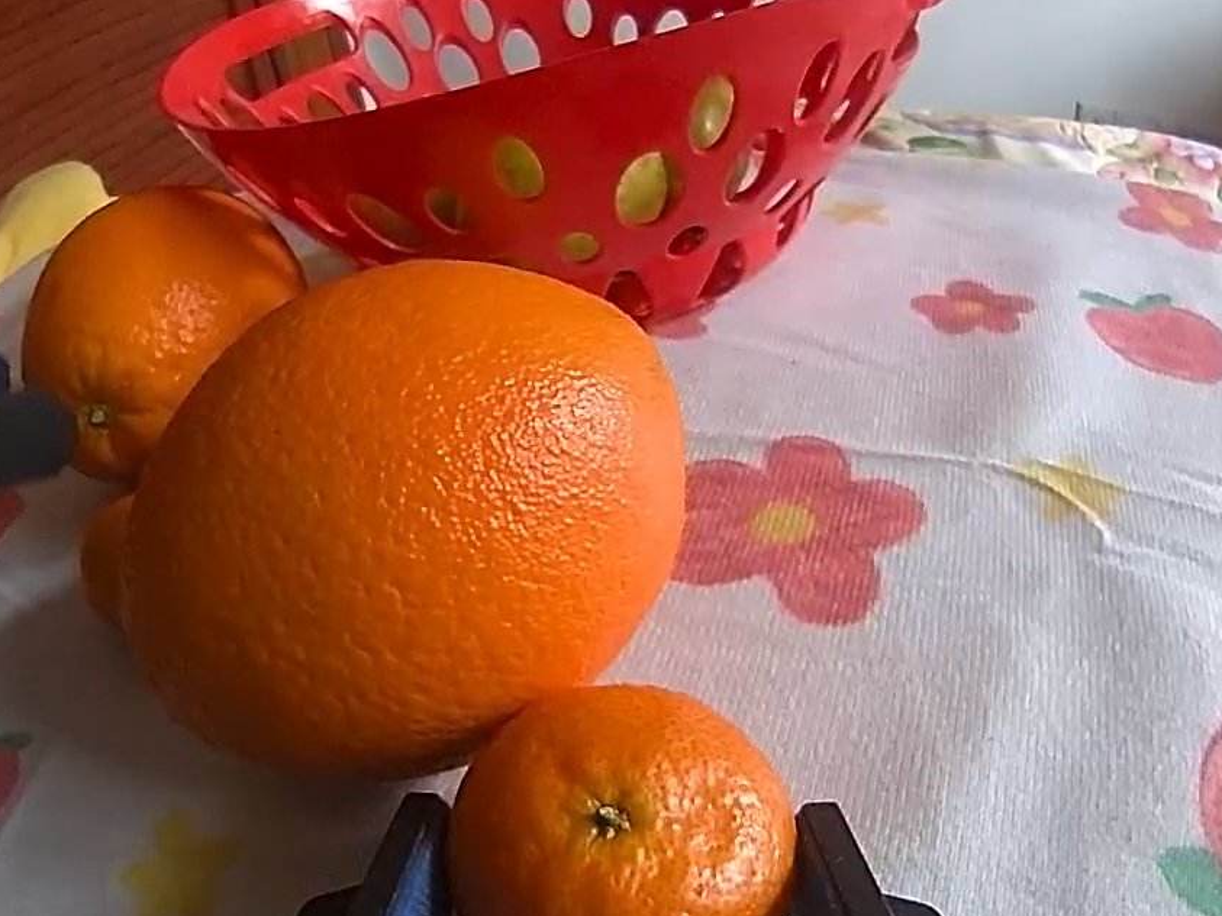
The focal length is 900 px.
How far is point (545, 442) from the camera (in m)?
0.116
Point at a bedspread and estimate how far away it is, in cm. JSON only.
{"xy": [1079, 526], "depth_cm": 17.1}
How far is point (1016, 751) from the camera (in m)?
0.138
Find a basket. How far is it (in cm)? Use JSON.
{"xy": [586, 135], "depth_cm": 16.4}
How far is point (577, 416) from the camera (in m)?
0.119
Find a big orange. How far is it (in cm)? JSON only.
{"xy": [412, 512], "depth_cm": 10.7}
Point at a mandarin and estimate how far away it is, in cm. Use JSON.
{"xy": [622, 852], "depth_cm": 9.6}
